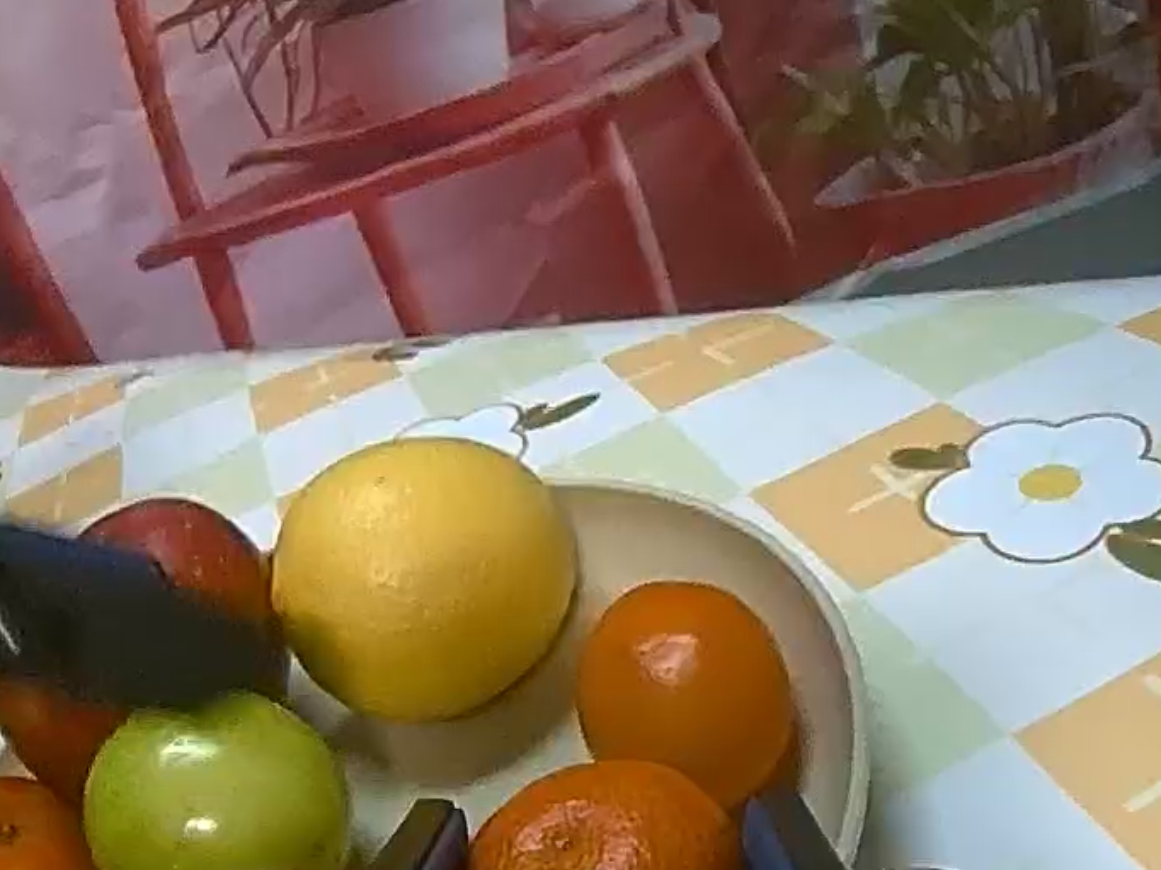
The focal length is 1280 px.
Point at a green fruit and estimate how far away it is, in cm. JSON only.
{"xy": [223, 792], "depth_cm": 18.7}
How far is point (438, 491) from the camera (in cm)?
23.3
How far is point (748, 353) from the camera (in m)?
0.361
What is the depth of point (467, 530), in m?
0.231
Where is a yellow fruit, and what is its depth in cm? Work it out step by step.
Position in the image: (423, 560)
Endpoints: (273, 579), (574, 579)
Span in pixels = 574 - 273 = 301 px
True span: about 5.8 cm
Depth = focal length * true span / span in pixels = 1280 * 5.8 / 301 = 24.7 cm
